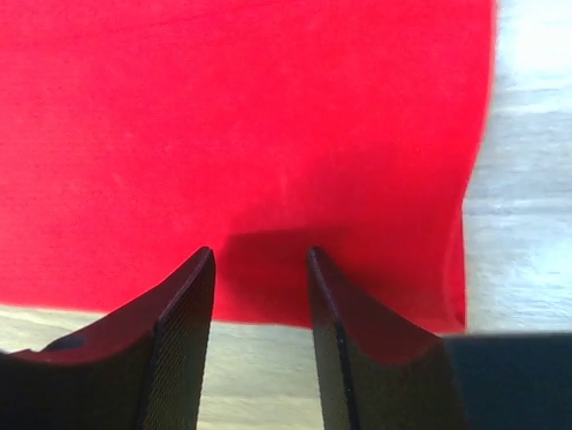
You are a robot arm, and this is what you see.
Tell me how far into the scene the spot at pixel 175,327 sits, measured from the camera. Round it.
=> 4 in
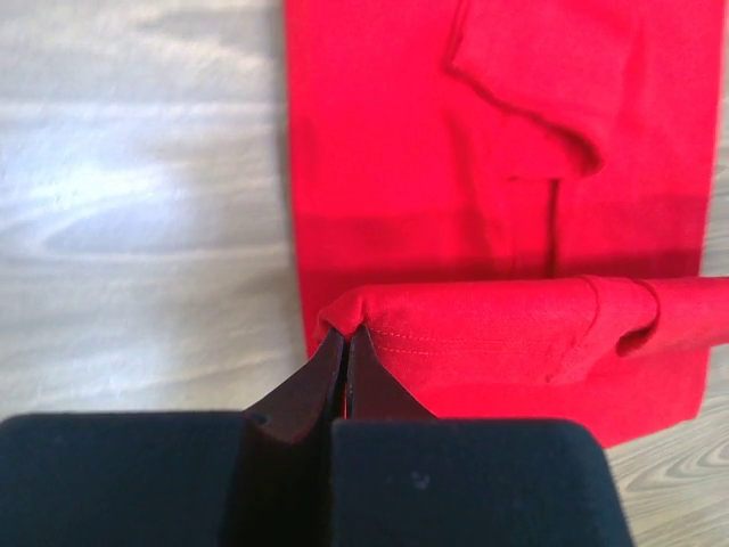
Tell me how far into the scene the spot at pixel 134,263 sits, measured from the camera. Round it.
=> 7 in
